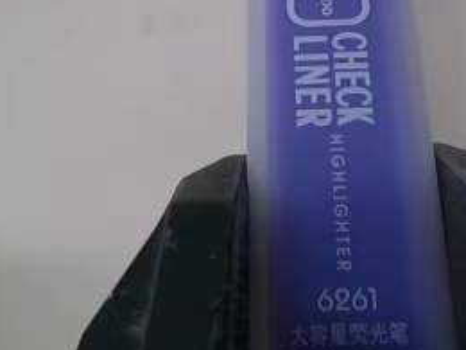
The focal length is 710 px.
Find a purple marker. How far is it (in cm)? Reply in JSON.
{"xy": [332, 227], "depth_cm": 8.4}
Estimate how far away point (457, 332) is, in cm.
7.9
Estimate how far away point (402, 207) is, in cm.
8.5
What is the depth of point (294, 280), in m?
0.08
